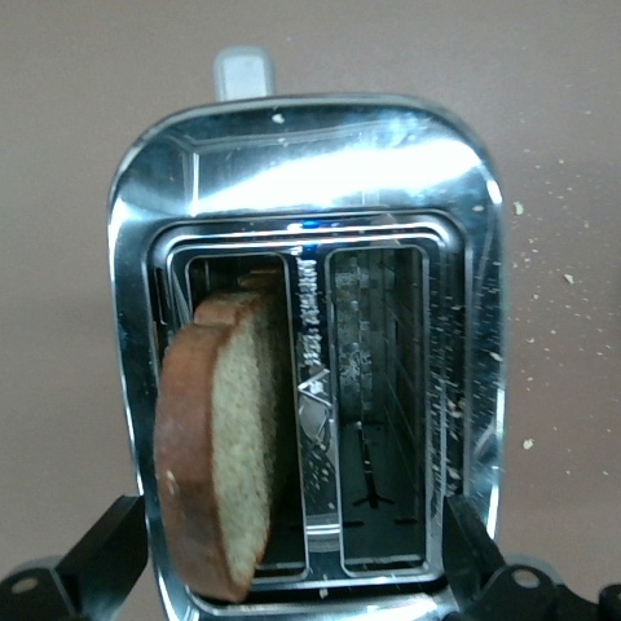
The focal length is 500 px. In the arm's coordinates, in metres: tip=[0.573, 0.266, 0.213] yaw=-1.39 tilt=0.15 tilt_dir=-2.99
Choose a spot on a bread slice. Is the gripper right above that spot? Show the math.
Bread slice: pixel (224, 439)
Where the gripper would land: (302, 448)
Error right in the picture ~ -0.023 m
Error up in the picture ~ 0.021 m
Picture right, in the arm's axes = (cos(yaw), sin(yaw)) = (cos(-1.39), sin(-1.39)) = (0.180, -0.984)
Picture up, in the arm's axes = (-sin(yaw), cos(yaw)) = (0.984, 0.180)
Move = error right * picture right + error up * picture up = -0.023 * (0.180, -0.984) + 0.021 * (0.984, 0.180) = (0.017, 0.026) m
Goal = tip + move = (0.573, 0.266) + (0.017, 0.026) = (0.590, 0.292) m
Distance to move = sqrt(0.017**2 + 0.026**2) = 0.031 m
Lined up (within 0.02 m)? 0.031 >= 0.02, so no
